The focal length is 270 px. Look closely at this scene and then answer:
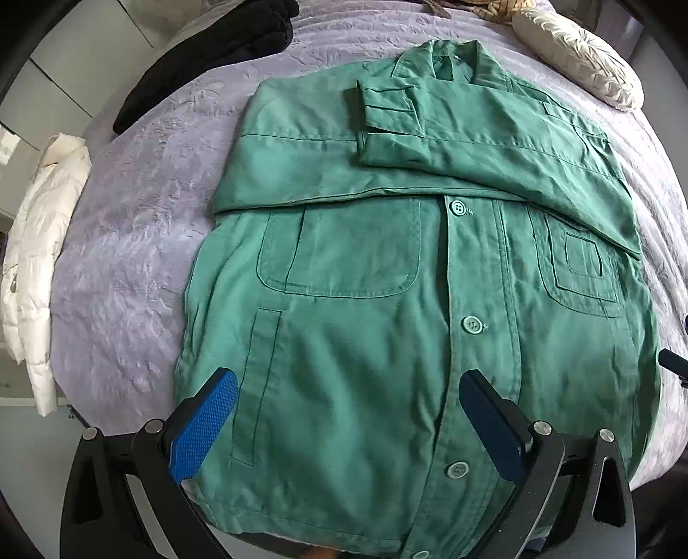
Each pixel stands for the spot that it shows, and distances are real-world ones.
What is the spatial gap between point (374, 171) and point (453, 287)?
0.14 meters

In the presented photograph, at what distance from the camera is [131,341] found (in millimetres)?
240

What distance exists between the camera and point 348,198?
0.25m

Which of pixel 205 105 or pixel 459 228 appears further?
pixel 205 105

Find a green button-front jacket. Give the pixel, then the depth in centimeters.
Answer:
[387,301], 22.1 centimeters

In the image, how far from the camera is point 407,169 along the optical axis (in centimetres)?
24.9

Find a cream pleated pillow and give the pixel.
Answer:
[576,56]

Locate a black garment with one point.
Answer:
(206, 56)

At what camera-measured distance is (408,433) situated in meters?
0.19

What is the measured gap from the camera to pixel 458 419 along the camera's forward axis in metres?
0.18

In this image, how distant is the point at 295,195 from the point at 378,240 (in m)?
0.10

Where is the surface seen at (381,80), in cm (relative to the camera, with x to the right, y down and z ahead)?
(4.8, -28.9, 27.2)

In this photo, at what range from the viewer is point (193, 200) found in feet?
0.88

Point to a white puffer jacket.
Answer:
(38, 258)

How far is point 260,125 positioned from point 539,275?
1.194 feet

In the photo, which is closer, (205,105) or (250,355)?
(250,355)

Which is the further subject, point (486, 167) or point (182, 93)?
point (182, 93)

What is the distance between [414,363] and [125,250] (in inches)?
14.85

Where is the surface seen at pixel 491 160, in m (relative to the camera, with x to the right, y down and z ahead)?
(0.161, -0.146, 0.234)

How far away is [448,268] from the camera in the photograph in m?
0.22

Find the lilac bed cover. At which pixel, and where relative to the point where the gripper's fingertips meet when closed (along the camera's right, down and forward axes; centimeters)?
[129, 241], offset (-29.5, -10.6, 13.8)

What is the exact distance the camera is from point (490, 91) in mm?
254
